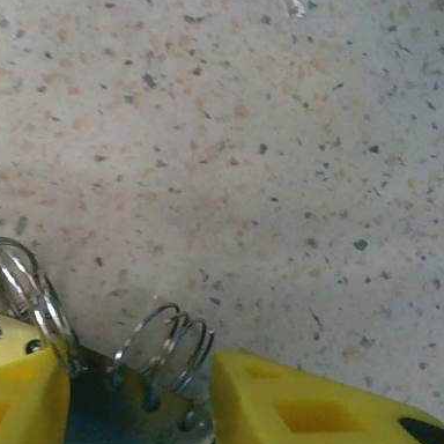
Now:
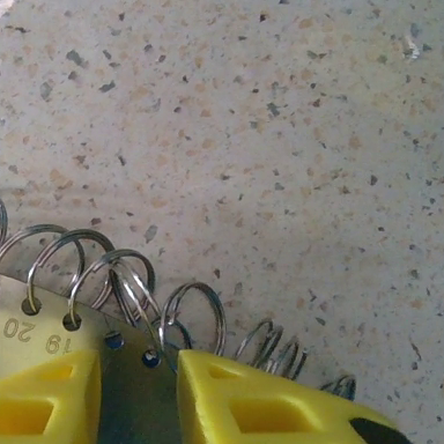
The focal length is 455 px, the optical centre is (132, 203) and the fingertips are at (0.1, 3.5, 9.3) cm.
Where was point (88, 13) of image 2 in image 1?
out of view
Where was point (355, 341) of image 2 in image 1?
[253, 318]
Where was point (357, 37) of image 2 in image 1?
out of view
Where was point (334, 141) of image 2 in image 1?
[219, 111]
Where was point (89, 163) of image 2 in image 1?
out of view
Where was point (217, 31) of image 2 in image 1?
[81, 0]
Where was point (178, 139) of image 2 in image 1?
[45, 121]
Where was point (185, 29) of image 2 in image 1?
out of view
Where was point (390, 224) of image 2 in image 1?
[283, 194]
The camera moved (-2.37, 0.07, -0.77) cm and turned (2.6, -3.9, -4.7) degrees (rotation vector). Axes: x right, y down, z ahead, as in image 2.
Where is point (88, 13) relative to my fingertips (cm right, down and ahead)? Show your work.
In image 1: out of view, so can't triangulate
Depth by eye ≈ 11.4 cm
Right of the camera = (x − centre x) × depth / focal length = (88 − 132) × 11.4 / 455 = -1.1 cm
Down from the camera = (y − centre y) × depth / focal length = (13 − 203) × 11.4 / 455 = -4.8 cm
From the fingertips = (right, down, depth) − fingertips = (-1.1, -4.8, 11.4) − (0.1, 3.5, 9.3) = (-1.2, -8.3, 2.1) cm
Is that point where the fingertips would close? no
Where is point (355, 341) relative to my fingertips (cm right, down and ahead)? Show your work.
In image 1: (253, 318)
Lens distortion: small
With the camera's turn undone = (253, 318) rotated by (-2.6, 3.9, 4.7) degrees = (278, 354)
Shift in x = 278 − 355 = -77 px
Pixels from centre = 278 − 132 = 146 px
Depth = (focal length × move right − pixels from centre × move ahead) / shift = (455 × (-2.37) − 146 × (-0.77)) / (-77) = (-1078.35 − (-112.42)) / (-77) = -965.93 / (-77) = 12.5 cm
Right of the camera = (x − centre x) × depth / focal length = (355 − 132) × 12.5 / 455 = 6.1 cm
Down from the camera = (y − centre y) × depth / focal length = (341 − 203) × 12.5 / 455 = 3.8 cm
From the fingertips = (right, down, depth) − fingertips = (6.1, 3.8, 12.5) − (0.1, 3.5, 9.3) = (6.0, 0.3, 3.2) cm
Is that point where the fingertips would close? no
